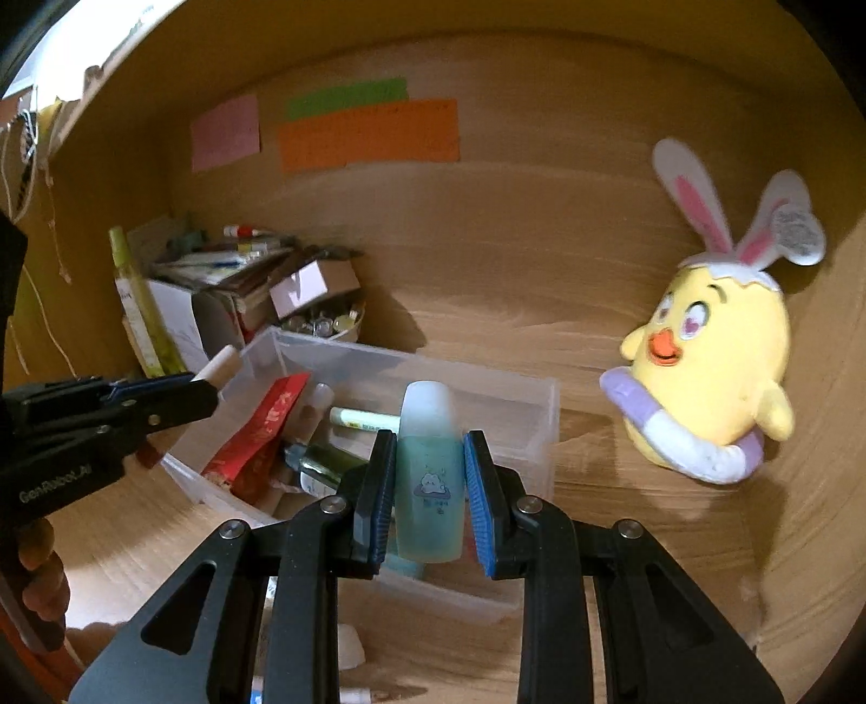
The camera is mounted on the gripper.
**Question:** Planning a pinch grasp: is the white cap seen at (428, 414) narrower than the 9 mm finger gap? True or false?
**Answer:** false

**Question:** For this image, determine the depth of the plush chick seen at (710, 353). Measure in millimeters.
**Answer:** around 163 mm

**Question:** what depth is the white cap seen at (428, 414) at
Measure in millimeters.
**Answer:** around 125 mm

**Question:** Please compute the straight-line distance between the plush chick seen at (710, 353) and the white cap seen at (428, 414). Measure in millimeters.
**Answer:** around 193 mm

